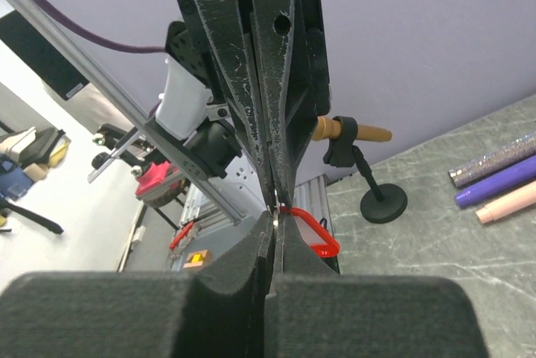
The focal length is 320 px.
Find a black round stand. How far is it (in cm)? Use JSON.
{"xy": [382, 210], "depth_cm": 73.2}
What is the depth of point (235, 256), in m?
0.090
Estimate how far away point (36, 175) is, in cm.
248.3
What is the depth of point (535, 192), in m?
0.566
